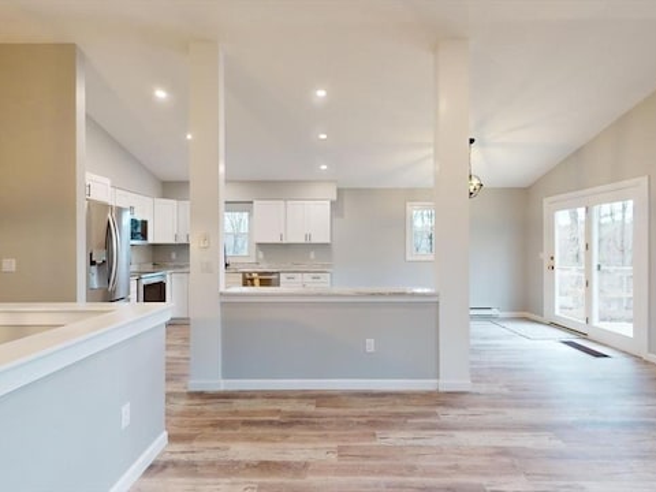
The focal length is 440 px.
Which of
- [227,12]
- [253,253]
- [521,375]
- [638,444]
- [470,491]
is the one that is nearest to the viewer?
[470,491]

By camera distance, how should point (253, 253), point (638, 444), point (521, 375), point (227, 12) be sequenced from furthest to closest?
point (253, 253), point (521, 375), point (227, 12), point (638, 444)

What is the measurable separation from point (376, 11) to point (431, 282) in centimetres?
508

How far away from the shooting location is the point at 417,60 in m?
4.08

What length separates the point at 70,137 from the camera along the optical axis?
398 centimetres

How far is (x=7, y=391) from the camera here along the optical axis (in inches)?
55.4

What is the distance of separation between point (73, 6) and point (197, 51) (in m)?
0.95

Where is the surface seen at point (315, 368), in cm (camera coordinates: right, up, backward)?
(-11, -106, -378)

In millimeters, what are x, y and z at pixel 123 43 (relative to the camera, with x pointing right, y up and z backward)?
(-1813, 1801, -3879)

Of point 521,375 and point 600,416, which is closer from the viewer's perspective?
point 600,416

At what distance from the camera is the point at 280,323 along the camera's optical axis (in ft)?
12.4

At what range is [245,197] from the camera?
24.0 ft

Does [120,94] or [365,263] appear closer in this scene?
[120,94]

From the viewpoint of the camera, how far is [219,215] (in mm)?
3737

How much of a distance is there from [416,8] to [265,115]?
2312mm

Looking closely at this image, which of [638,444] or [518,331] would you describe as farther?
[518,331]

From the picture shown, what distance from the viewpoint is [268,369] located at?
3778mm

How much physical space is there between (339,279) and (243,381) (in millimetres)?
4076

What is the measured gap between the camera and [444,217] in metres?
3.67

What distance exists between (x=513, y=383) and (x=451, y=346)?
74 centimetres

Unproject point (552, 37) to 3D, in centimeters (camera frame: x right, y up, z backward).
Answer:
(193, 179, -376)

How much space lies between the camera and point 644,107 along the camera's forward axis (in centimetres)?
475

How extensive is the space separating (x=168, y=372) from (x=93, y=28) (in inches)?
125
